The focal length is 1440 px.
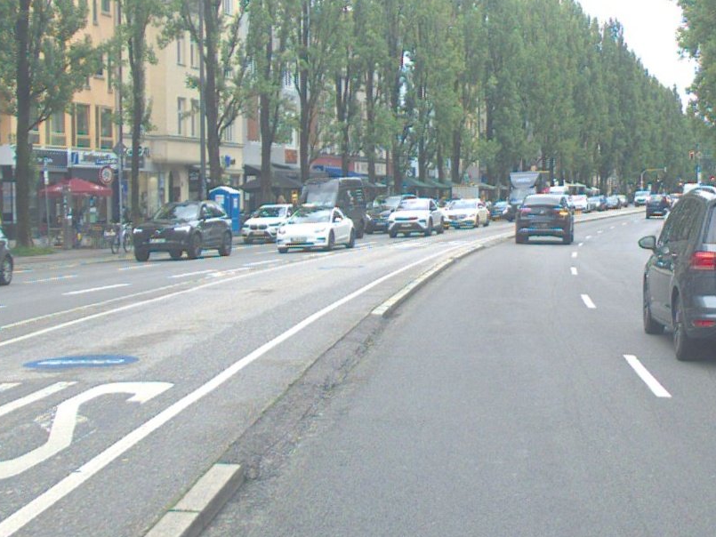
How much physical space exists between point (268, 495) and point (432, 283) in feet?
59.0

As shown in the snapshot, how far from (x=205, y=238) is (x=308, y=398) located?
113 feet

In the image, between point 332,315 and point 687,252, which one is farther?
point 332,315

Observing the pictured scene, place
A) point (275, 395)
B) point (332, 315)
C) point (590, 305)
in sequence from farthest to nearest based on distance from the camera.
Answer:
point (590, 305) → point (332, 315) → point (275, 395)

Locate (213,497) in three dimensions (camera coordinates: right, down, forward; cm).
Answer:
(-70, 105, 707)

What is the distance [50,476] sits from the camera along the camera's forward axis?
25.1 ft

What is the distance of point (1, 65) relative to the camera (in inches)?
1832

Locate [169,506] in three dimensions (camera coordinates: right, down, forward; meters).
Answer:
(-0.88, 1.06, 6.88)

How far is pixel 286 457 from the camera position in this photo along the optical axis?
8.55 m

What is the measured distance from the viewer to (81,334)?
16.0m

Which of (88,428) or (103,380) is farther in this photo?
(103,380)

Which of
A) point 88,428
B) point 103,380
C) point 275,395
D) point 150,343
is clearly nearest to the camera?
point 88,428

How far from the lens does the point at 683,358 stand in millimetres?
13836

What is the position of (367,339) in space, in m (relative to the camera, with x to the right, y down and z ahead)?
(0.11, 0.70, 15.07)

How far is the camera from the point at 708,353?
44.1 ft

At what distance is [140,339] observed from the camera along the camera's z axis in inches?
586

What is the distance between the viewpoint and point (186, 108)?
7958 centimetres

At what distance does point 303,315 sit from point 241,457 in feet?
31.0

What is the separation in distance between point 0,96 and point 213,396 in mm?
43440

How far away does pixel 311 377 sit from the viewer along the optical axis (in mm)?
11624

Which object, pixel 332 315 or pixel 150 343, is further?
pixel 332 315

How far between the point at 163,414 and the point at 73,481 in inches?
92.8

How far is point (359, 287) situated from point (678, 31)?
3608cm
